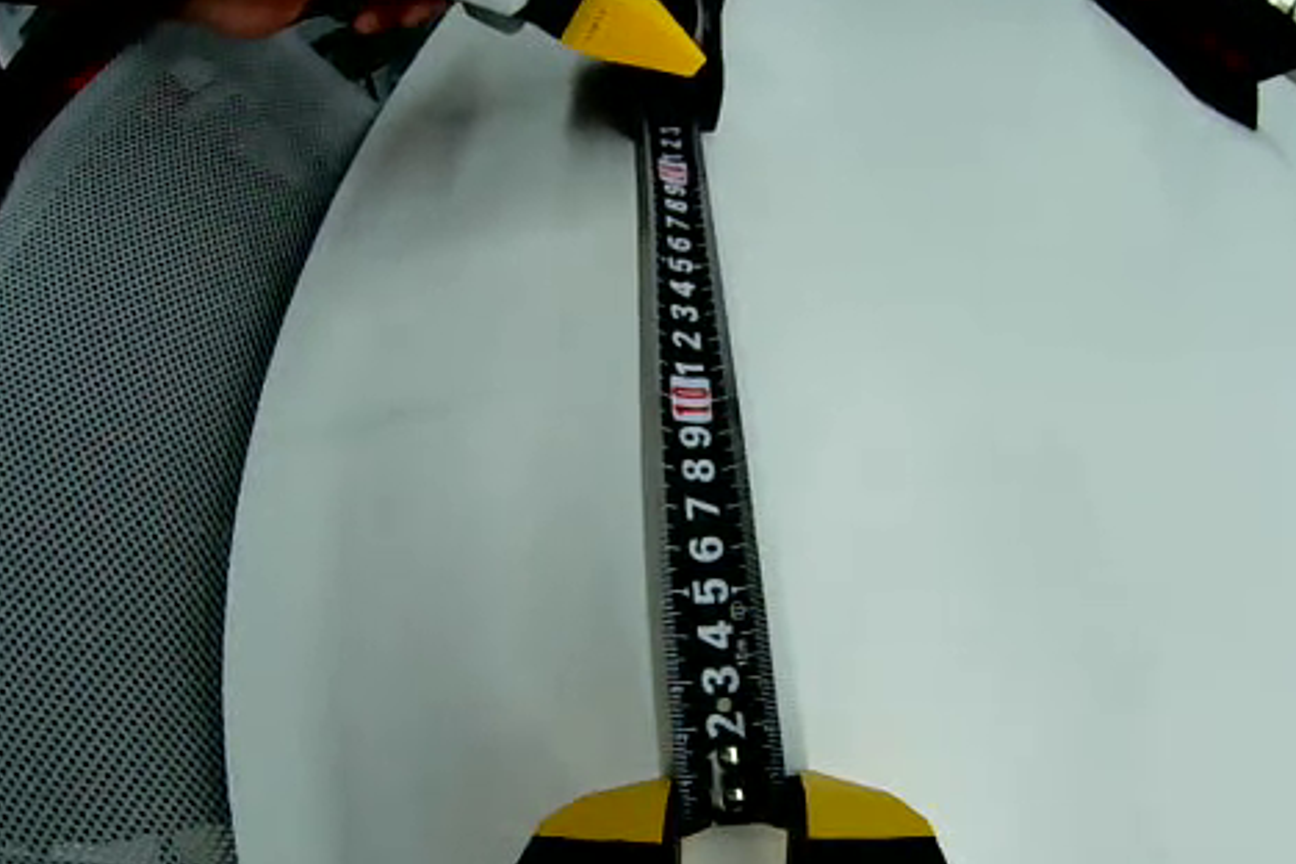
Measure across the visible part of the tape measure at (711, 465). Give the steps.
Actual span ≈ 2.2 cm
Opposite edges: (652, 473), (746, 462)
Span in the image = √((746 - 652)² + (473 - 462)²) = 95 px
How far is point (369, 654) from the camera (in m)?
0.137
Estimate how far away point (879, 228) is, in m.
0.187
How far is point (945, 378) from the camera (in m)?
0.164
